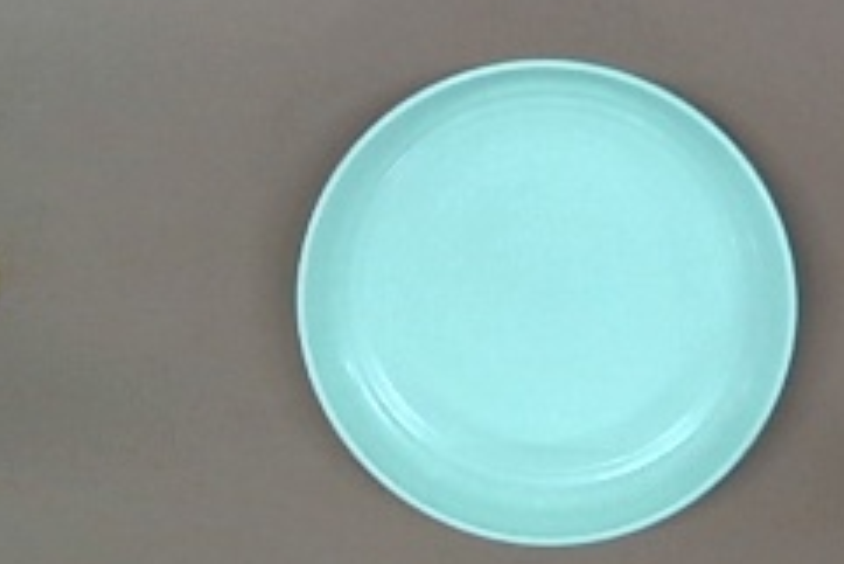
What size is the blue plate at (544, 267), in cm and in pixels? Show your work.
Real size: about 19.8 cm
Opposite edges: (323, 190), (768, 413)
Size in the image = sqrt((768 - 323)^2 + (413 - 190)^2) = 498 px
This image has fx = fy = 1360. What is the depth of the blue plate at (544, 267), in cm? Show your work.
Distance from the camera = focal length * real size / size in the image = 1360 * 19.8 / 498 = 54.1 cm
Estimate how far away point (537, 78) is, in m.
0.532
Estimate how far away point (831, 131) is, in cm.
54.7
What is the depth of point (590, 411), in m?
0.564
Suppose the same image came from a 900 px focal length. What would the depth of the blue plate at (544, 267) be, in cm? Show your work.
Distance from the camera = focal length * real size / size in the image = 900 * 19.8 / 498 = 35.8 cm
